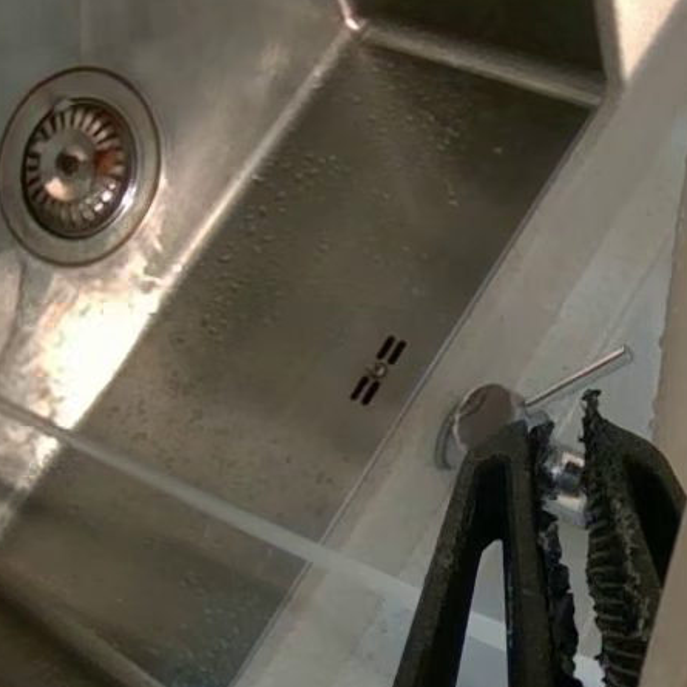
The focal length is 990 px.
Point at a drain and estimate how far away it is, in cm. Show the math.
Location: (79, 142)
Edge pixels: (77, 68), (77, 263)
Apparent span = 263 - 68 = 195 px
Physical span ≈ 11.9 cm
Distance from the camera = focal length × physical span / apparent span = 990 × 11.9 / 195 = 60.4 cm
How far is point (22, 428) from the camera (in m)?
0.66
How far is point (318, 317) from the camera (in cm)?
67.8
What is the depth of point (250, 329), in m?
0.68
